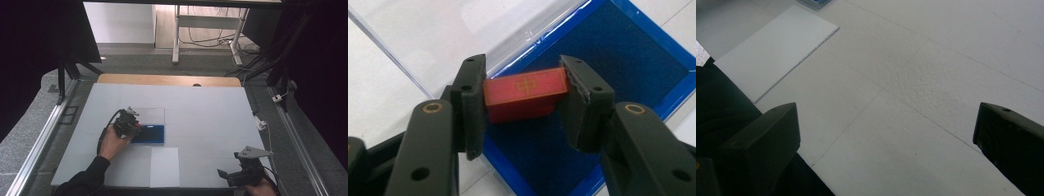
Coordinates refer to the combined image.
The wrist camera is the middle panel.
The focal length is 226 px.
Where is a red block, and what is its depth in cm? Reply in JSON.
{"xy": [525, 92], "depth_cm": 7.9}
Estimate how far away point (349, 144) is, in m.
0.06
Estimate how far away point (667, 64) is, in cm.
13.5
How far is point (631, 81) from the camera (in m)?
0.13
